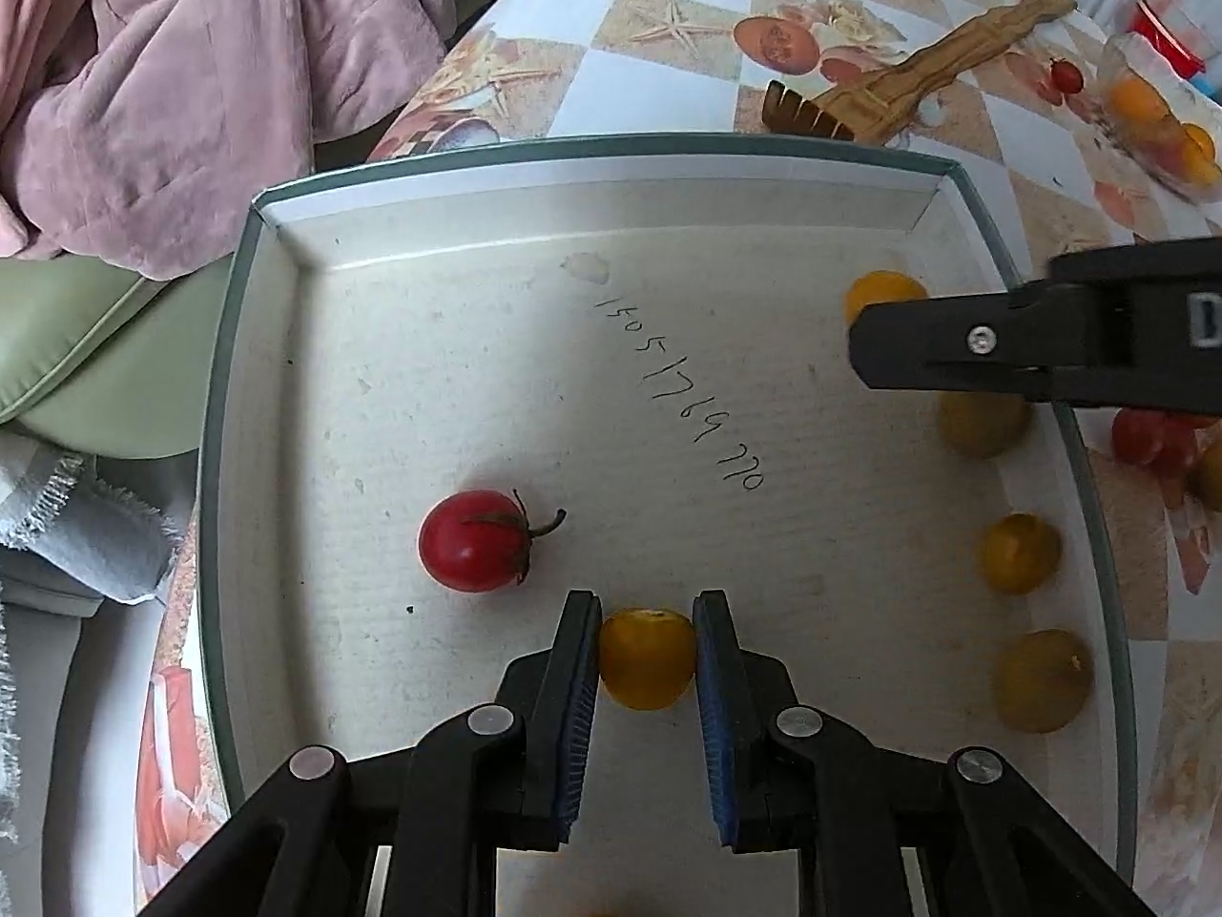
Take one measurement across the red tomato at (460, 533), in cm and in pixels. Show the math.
Real size ≈ 2.4 cm
Edge pixels: (423, 520), (529, 558)
Size in pixels = √((529 - 423)² + (558 - 520)²) = 113 px
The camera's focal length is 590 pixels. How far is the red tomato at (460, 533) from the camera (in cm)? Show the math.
Depth = focal length × real size / size in pixels = 590 × 2.4 / 113 = 12.5 cm
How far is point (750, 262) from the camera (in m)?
0.17
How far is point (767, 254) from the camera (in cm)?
16.7
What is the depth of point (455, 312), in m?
0.15
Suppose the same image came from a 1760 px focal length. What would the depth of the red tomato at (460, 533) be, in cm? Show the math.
Depth = focal length × real size / size in pixels = 1760 × 2.4 / 113 = 37.4 cm
